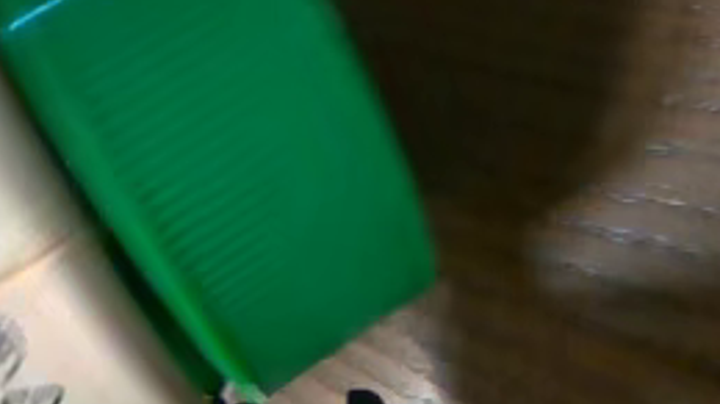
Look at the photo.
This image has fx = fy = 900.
What distance separates the spot at (635,372) from the camera in cm?
Roughly 10.3 cm

Please report the distance between the lens and the spot at (638,374). Measure in cm.
Roughly 10.3 cm

Distance from camera to the spot at (580,361): does it exceed 6.4 cm? Return a boolean.
True

Give the depth of the spot at (560,355) relative to the camera. Measure in cm.
Roughly 10.8 cm

